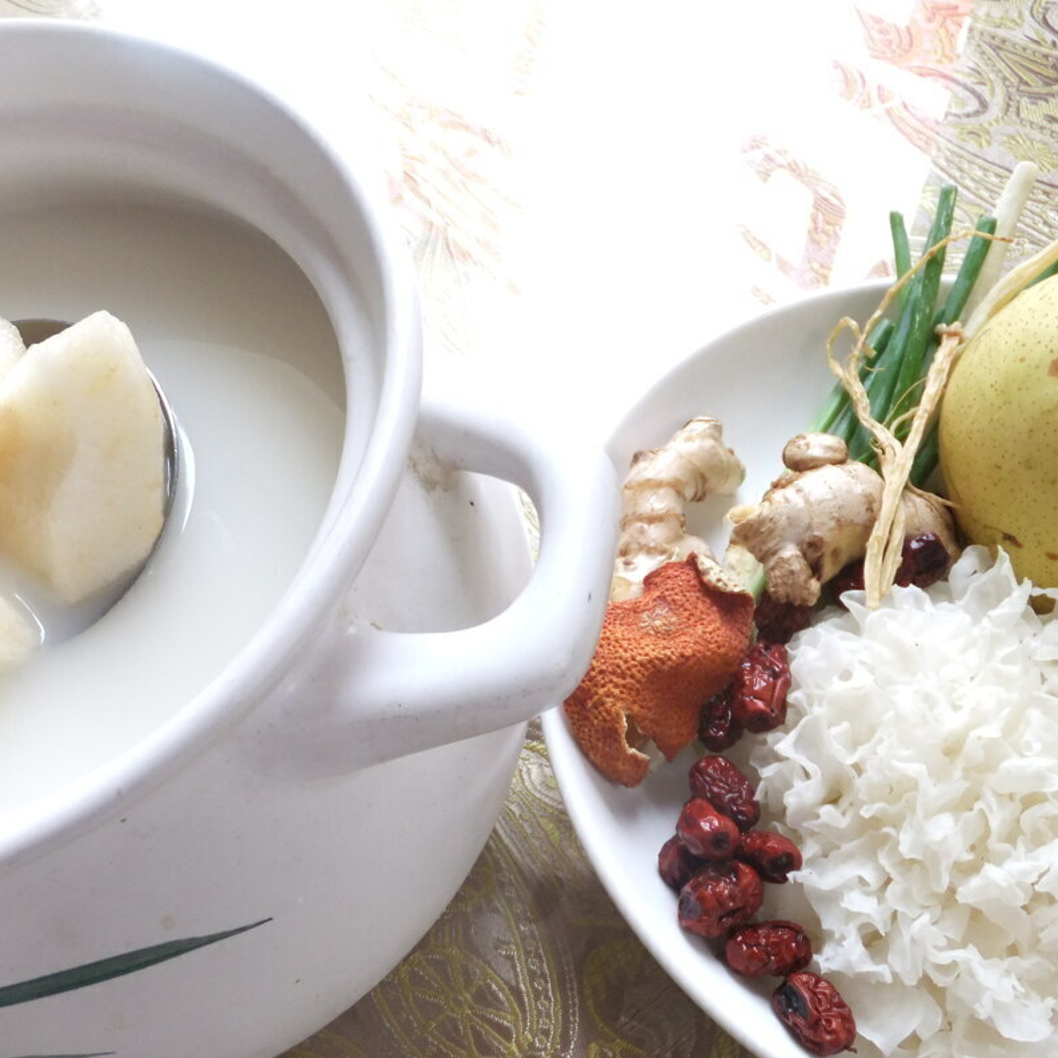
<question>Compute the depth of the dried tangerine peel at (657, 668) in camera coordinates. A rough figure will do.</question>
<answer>approximately 34cm</answer>
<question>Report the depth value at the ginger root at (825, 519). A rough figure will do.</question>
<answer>approximately 37cm</answer>
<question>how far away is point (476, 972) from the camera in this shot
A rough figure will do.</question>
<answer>approximately 33cm</answer>
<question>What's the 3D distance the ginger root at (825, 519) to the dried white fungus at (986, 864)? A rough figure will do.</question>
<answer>approximately 10cm</answer>
